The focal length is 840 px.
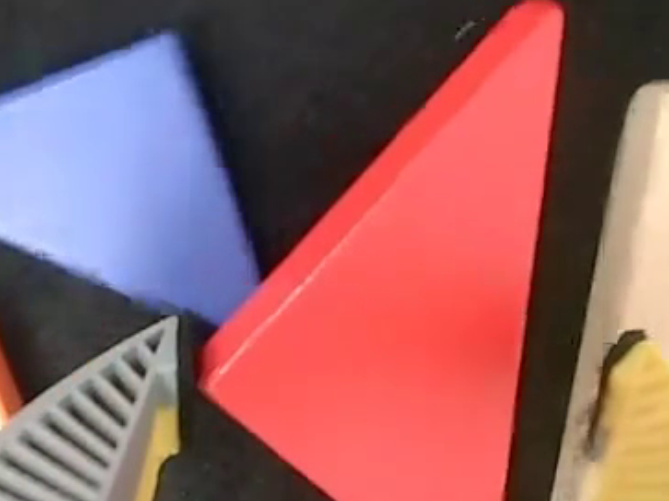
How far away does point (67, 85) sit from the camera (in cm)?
11.0

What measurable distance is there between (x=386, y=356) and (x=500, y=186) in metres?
0.029

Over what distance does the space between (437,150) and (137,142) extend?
0.041 m

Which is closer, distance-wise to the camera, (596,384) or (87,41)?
(87,41)

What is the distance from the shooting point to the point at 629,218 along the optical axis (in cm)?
12.6

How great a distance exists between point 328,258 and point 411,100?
25mm

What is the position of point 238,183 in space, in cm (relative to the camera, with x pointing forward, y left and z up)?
(12.1, 1.4, 1.0)

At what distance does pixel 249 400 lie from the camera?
0.397 feet

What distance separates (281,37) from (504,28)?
3.0 centimetres

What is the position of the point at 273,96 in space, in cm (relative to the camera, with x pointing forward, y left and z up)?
(11.8, 0.9, 2.2)

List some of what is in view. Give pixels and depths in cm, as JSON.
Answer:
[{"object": "red triangle", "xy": [424, 247], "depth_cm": 11.9}, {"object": "tray", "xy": [622, 198], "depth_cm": 12.6}, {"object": "violet triangle", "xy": [83, 183], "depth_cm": 11.4}]

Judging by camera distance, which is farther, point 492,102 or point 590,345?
point 590,345

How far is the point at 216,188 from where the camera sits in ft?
0.387

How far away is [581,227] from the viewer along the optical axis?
129 millimetres

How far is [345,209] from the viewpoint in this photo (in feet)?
0.391

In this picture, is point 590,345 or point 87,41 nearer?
point 87,41

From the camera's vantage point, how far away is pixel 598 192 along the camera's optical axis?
0.127 metres

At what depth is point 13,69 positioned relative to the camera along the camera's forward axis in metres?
0.113
